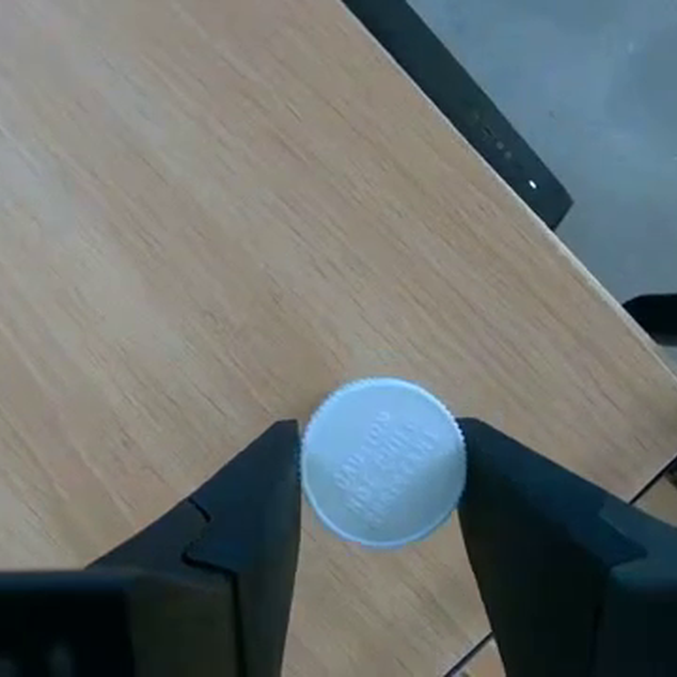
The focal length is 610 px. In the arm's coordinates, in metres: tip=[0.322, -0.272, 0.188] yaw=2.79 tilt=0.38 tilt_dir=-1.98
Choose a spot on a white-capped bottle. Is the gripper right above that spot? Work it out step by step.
White-capped bottle: at (382, 461)
Going straight down, the gripper lands at: (385, 445)
Error right in the image ≈ -0.002 m
Error up in the image ≈ -0.001 m
Image right, in the arm's axes = (cos(yaw), sin(yaw)) = (cos(2.79), sin(2.79)) = (-0.939, 0.344)
Image up, in the arm's axes = (-sin(yaw), cos(yaw)) = (-0.344, -0.939)
Move = error right × image right + error up × image up = -0.002 × (-0.939, 0.344) + (-0.001) × (-0.344, -0.939) = (0.002, 0.000) m
Goal = tip + move = (0.322, -0.272) + (0.002, 0.000) = (0.324, -0.272) m
Distance to move = √(0.002² + 0.000²) = 0.002 m
Lined up (within 0.02 m)? 0.002 < 0.02, so yes
